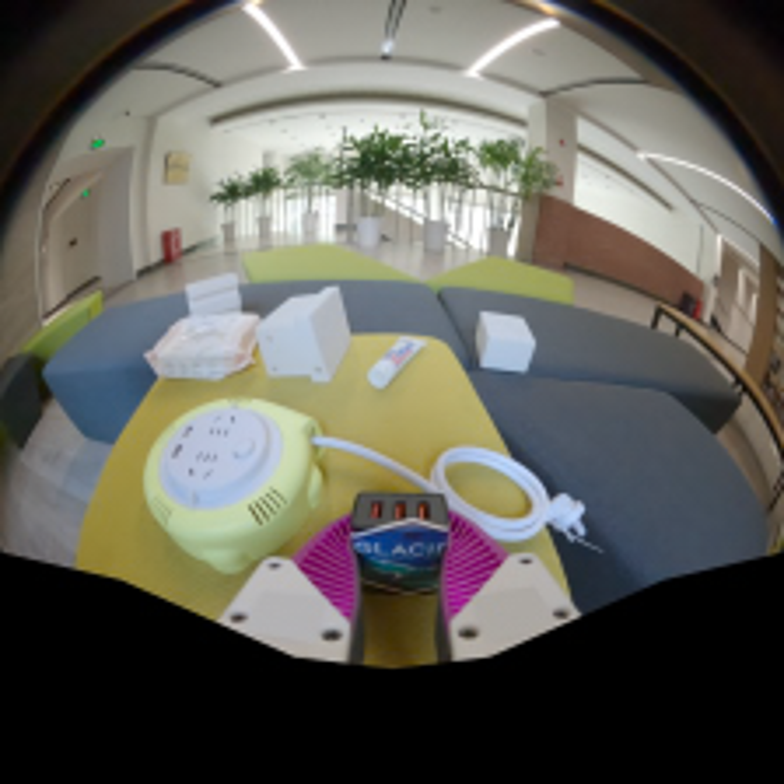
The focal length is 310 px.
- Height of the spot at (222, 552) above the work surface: 2 cm
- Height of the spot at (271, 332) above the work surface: 6 cm
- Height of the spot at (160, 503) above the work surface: 4 cm
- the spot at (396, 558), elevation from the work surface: 6 cm
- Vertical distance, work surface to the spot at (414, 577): 5 cm
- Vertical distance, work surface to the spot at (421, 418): 0 cm
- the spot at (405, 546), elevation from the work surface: 7 cm
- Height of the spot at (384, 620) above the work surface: 0 cm
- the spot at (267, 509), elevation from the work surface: 3 cm
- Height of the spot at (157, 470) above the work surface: 4 cm
